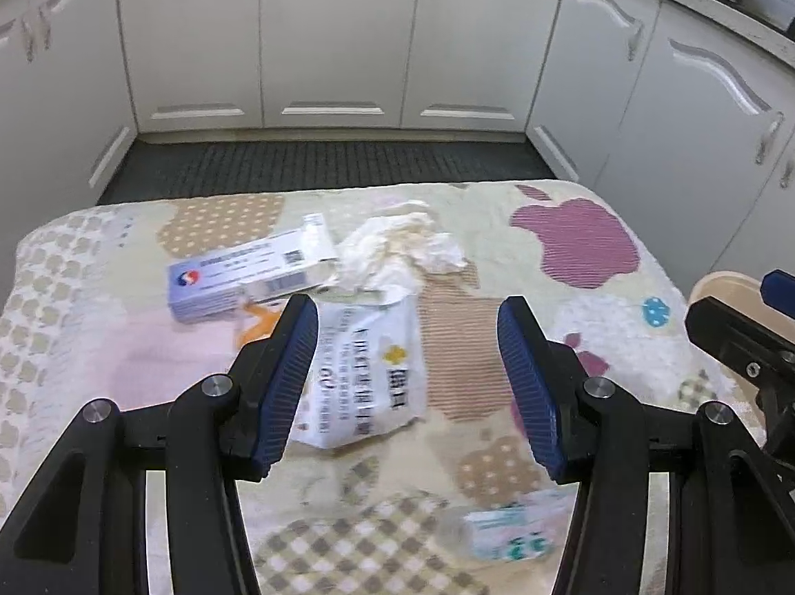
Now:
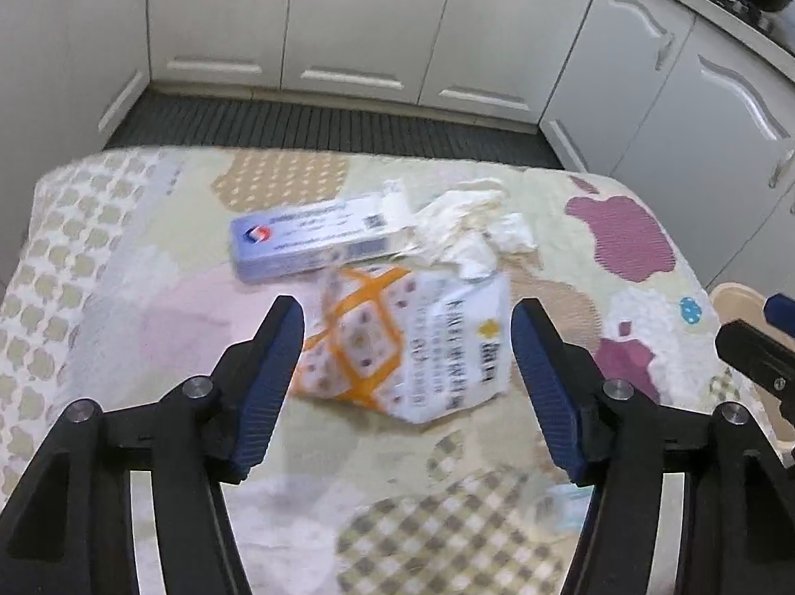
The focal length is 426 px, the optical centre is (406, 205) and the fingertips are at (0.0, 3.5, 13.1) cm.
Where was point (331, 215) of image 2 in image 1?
[255, 254]
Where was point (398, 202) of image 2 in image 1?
[319, 236]
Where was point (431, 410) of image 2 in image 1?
[338, 436]
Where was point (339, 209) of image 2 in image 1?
[263, 247]
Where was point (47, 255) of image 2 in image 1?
[21, 308]
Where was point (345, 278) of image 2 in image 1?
[247, 314]
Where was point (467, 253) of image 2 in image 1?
[391, 278]
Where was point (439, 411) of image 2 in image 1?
[346, 437]
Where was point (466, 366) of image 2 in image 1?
[373, 393]
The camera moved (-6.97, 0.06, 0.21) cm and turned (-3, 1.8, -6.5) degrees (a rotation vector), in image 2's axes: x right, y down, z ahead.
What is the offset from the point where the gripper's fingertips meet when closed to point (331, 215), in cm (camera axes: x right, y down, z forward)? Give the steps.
In image 1: (255, 254)
Lens distortion: too large to triangulate
Depth by eye ≈ 28.7 cm
Right of the camera = (x - centre x) * depth / focal length = (331 - 406) * 28.7 / 426 = -5.1 cm
Down from the camera = (y - centre y) * depth / focal length = (215 - 205) * 28.7 / 426 = 0.7 cm
From the fingertips = (right, down, depth) - fingertips = (-5.1, 0.7, 28.7) - (0.0, 3.5, 13.1) = (-5.1, -2.8, 15.6) cm
Between the fingers? no
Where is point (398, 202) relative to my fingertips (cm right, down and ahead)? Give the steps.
In image 1: (319, 236)
Lens distortion: small
Corrected for the turn = (319, 236) rotated by (3, -1.8, 6.5) degrees = (303, 203)
Shift in x = 303 - 398 = -95 px
Pixels from centre = 303 - 406 = -103 px
Depth = (focal length * move right - pixels from centre * move ahead) / shift = (426 * (-6.97) - (-103) * 0.21) / (-95) = (-2969.22 - (-21.63)) / (-95) = -2947.59 / (-95) = 31.0 cm
Right of the camera = (x - centre x) * depth / focal length = (398 - 406) * 31.0 / 426 = -0.6 cm
Down from the camera = (y - centre y) * depth / focal length = (202 - 205) * 31.0 / 426 = -0.2 cm
From the fingertips = (right, down, depth) - fingertips = (-0.6, -0.2, 31.0) - (0.0, 3.5, 13.1) = (-0.6, -3.7, 17.9) cm
Between the fingers? no
